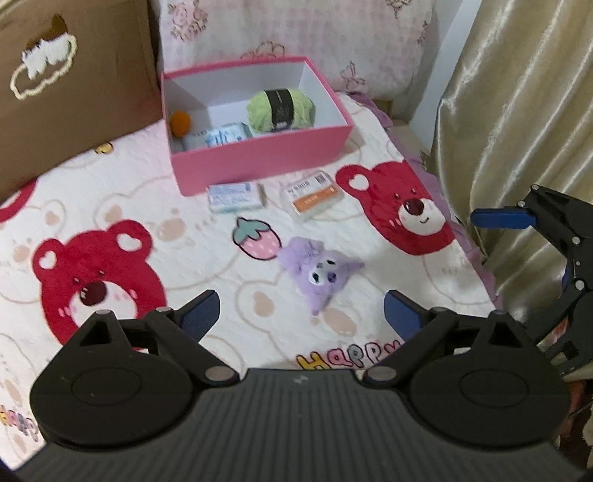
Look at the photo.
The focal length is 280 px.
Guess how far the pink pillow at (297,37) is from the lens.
44.6 cm from the camera.
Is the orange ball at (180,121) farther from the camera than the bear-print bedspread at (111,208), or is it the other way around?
I'd go with the orange ball.
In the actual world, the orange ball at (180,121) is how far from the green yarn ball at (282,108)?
The distance is about 18.8 cm.
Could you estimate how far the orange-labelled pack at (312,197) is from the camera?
It's roughly 43.9 cm from the lens.
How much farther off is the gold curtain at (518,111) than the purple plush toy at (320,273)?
15.0 cm.
